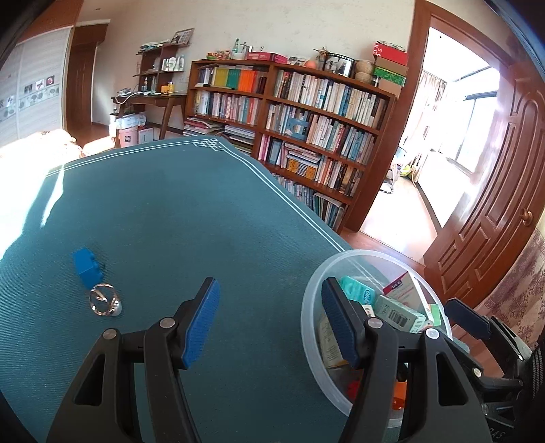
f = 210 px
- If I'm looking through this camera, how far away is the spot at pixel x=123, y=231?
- ~23.0 centimeters
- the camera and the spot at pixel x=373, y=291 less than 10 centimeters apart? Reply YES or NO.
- NO
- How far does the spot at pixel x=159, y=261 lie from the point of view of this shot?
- ~21.4 centimeters
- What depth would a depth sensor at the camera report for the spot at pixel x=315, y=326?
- ~18.1 centimeters
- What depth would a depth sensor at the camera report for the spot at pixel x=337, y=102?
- ~109.6 centimeters
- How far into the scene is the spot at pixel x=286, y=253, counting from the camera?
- ~27.0 centimeters
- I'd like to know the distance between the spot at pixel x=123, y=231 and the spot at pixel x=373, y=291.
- ~33.0 centimeters
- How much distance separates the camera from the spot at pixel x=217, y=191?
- ~34.6 centimeters
